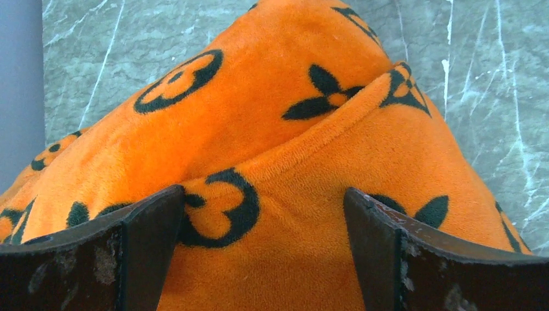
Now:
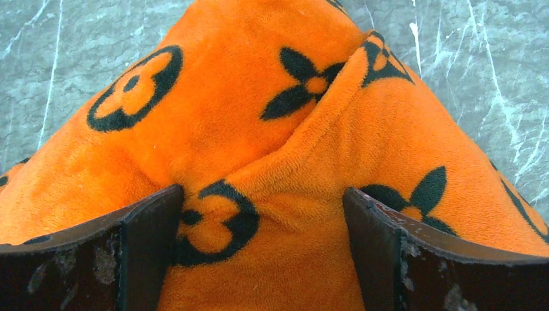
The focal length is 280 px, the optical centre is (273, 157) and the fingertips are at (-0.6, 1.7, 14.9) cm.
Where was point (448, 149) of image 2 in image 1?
[454, 181]
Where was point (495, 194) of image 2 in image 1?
[492, 232]
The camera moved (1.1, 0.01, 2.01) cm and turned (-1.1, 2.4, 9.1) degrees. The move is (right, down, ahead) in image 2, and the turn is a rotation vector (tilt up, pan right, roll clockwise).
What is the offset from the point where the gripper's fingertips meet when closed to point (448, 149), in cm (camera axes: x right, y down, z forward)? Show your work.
Same point in image 1: (454, 181)
Lens distortion: small
With the camera's turn undone = (454, 181) rotated by (1.1, -2.4, -9.1) degrees = (439, 148)
Disparity in x = 439 - 448 = -9 px, too small to triangulate
Depth ~ 13.4 cm
Right of the camera = (x - centre x) * depth / focal length = (448 - 273) * 13.4 / 280 = 8.4 cm
Down from the camera = (y - centre y) * depth / focal length = (149 - 157) * 13.4 / 280 = -0.4 cm
From the fingertips = (right, down, depth) - fingertips = (8.4, -0.4, 13.4) - (-0.6, 1.7, 14.9) = (9.0, -2.1, -1.5) cm
If I closed now, would that point be between the fingertips? no
